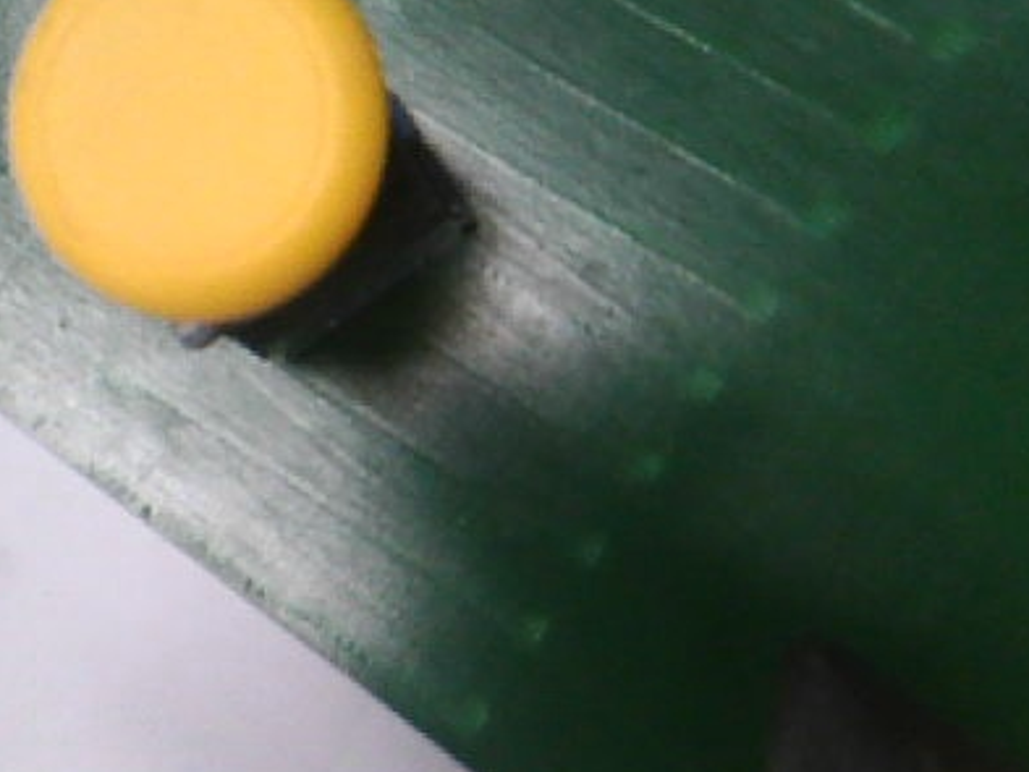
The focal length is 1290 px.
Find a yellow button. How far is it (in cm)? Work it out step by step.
Location: (200, 103)
Opposite edges: (11, 122), (388, 122)
Apparent span = 388 − 11 = 377 px
True span ≈ 3.0 cm
Depth = focal length × true span ÷ apparent span = 1290 × 3.0 ÷ 377 = 10.3 cm
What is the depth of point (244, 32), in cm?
9.8
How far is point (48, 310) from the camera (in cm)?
20.5
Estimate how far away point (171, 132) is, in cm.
9.9
